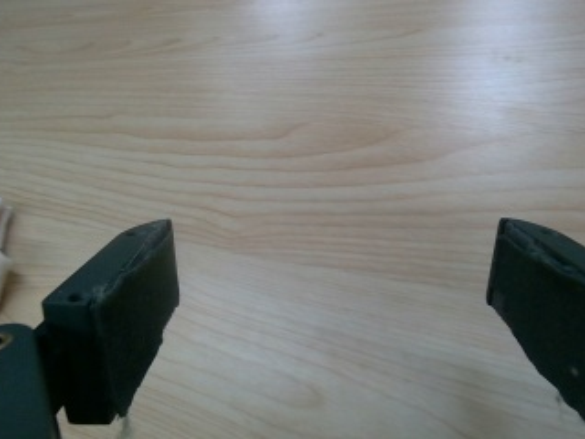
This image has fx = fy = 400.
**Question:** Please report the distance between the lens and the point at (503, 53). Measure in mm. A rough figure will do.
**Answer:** I'd estimate 217 millimetres.

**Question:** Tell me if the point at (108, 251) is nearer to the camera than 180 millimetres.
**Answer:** Yep.

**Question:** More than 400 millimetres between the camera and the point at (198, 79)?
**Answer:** Nope.

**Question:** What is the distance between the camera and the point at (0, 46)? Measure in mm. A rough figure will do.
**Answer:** That's 391 millimetres.

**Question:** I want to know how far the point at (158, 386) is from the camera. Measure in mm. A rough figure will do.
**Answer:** I'd estimate 141 millimetres.

